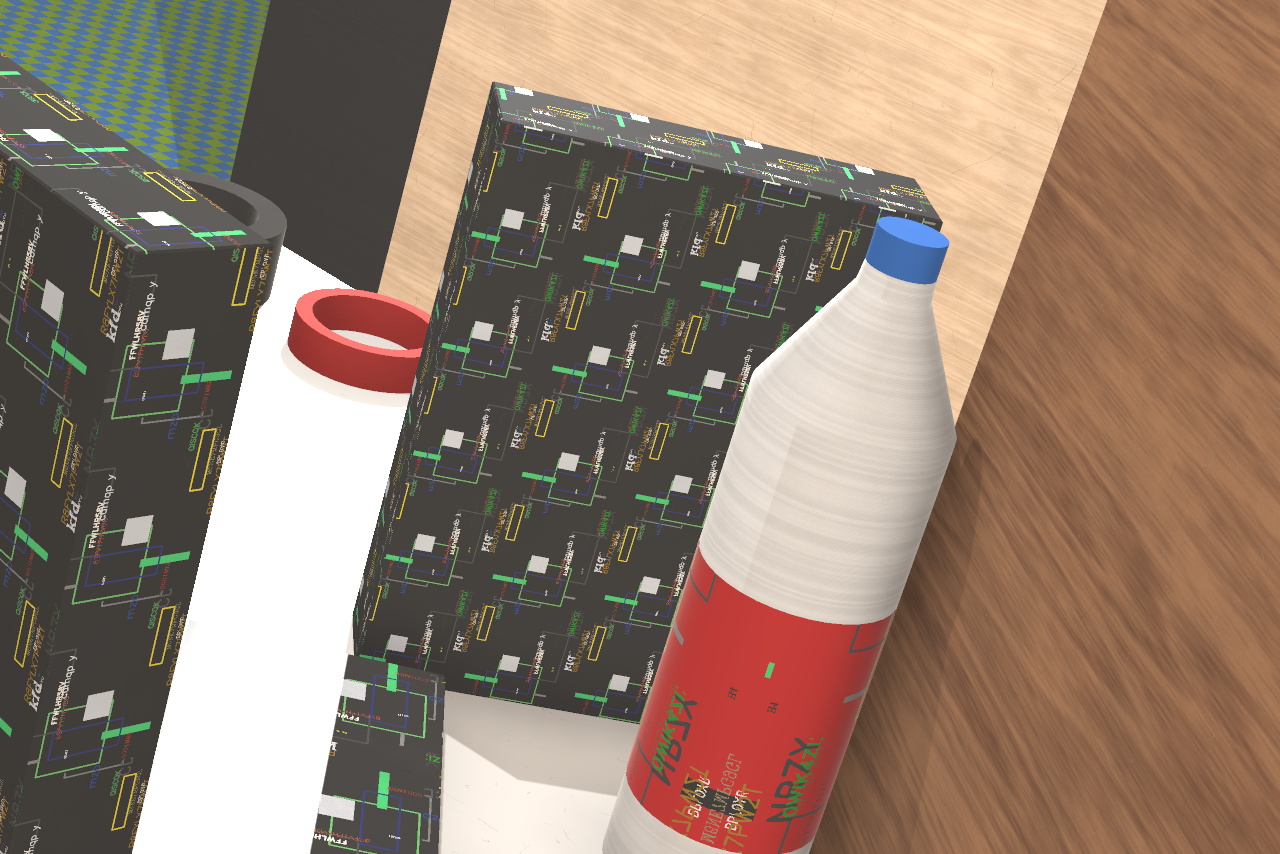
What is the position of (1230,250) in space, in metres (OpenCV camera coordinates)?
(0.198, -0.059, 0.850)

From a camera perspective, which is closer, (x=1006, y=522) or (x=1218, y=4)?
(x=1218, y=4)

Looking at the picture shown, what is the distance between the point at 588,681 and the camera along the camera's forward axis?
1.219m

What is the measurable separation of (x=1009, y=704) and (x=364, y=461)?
21.77 inches

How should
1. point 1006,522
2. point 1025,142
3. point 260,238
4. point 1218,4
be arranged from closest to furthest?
point 260,238 → point 1218,4 → point 1006,522 → point 1025,142

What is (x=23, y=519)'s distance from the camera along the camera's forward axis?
2.801 feet

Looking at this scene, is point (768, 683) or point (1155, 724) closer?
point (1155, 724)

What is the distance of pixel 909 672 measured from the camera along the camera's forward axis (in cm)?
105.3

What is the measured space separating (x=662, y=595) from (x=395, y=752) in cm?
16.6

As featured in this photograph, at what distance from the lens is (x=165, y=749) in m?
1.057

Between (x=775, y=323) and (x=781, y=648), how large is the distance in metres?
0.179

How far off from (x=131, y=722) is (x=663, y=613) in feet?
1.206

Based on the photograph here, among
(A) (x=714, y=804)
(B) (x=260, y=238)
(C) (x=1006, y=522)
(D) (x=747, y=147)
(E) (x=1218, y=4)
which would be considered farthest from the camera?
(D) (x=747, y=147)

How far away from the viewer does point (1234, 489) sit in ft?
2.686

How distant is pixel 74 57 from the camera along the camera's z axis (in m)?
4.247

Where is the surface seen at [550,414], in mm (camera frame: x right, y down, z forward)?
(-41, -6, 1156)

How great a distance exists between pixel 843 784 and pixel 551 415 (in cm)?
21.3

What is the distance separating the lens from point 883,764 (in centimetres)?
106.3

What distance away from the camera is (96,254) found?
809mm

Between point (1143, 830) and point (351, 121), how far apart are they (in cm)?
247.1

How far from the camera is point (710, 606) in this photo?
3.441 ft

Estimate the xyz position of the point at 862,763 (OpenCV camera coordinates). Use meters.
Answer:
(0.095, 0.144, 1.086)
